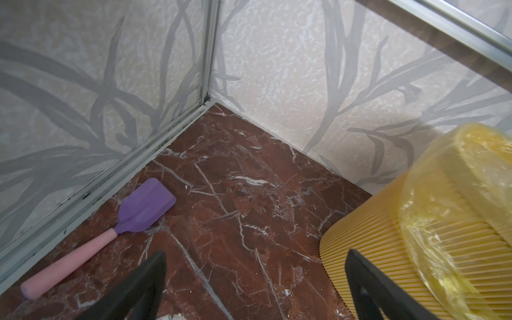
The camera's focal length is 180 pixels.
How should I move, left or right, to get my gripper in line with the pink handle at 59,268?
I'd say left.

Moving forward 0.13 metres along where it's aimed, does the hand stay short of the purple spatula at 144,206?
Yes

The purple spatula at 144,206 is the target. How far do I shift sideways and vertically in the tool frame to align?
To center the purple spatula at 144,206 on the tool axis, the gripper moves 19.9 centimetres left and 13.1 centimetres down.

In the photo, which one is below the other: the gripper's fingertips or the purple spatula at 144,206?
In the photo, the gripper's fingertips are below the purple spatula at 144,206.

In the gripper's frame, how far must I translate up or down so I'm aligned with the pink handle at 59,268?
The gripper's vertical error to the pink handle at 59,268, expressed in its own frame, is 14.5 centimetres down.

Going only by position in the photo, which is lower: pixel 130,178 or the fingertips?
In the photo, the fingertips appear lower than pixel 130,178.

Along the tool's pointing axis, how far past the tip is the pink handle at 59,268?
Estimated 9.7 centimetres.

